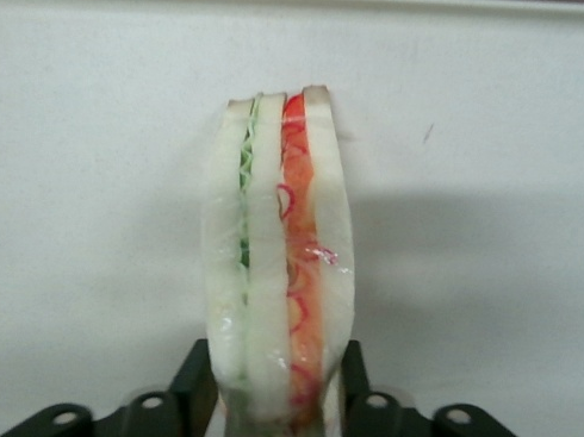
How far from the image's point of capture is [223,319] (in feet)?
0.456

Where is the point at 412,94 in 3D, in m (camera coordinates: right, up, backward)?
(0.056, 0.058, -0.212)

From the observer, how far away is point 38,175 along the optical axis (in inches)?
8.38

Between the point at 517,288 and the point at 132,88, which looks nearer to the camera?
the point at 132,88

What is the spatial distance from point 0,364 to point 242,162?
164mm

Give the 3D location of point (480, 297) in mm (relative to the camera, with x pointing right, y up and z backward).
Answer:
(96, -40, -230)

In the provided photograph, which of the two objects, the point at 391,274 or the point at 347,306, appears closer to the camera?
the point at 347,306

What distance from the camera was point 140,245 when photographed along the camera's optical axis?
0.722 ft

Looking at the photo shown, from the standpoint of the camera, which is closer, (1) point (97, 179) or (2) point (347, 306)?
(2) point (347, 306)

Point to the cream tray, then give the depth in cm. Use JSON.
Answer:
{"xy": [526, 161], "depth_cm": 21.8}

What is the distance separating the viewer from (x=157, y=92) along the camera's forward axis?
0.208 metres

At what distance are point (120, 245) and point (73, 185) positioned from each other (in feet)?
0.113

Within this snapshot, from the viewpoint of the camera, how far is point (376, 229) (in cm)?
22.2

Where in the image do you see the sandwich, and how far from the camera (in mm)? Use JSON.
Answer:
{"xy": [278, 281], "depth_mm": 142}

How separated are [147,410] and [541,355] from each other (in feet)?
0.681

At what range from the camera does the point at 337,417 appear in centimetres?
14.4

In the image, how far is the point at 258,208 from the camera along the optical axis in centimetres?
15.5

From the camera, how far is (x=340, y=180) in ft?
0.535
